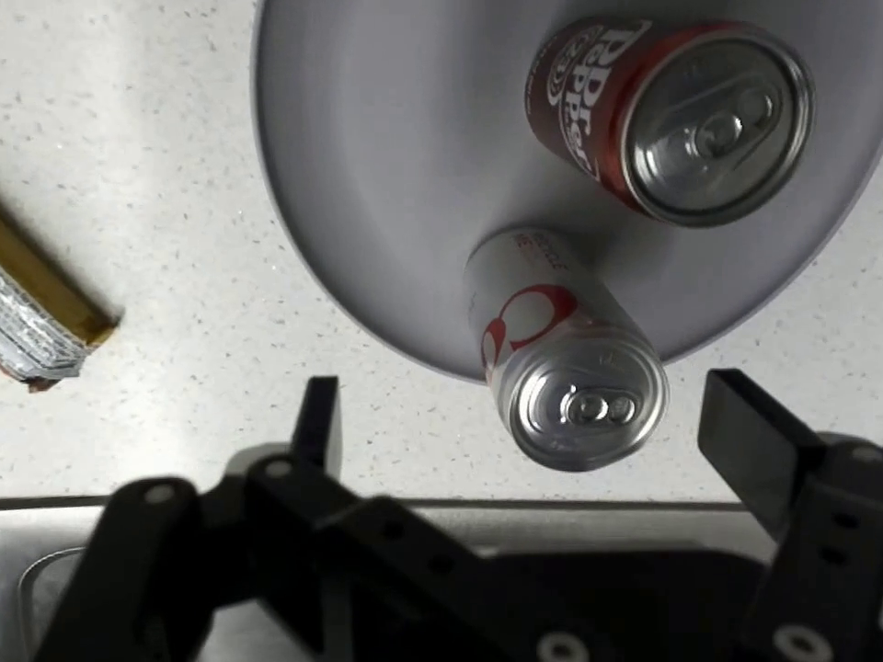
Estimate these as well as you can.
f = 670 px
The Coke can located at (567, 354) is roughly 5.3 cm across.
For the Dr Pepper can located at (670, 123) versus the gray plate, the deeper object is the gray plate.
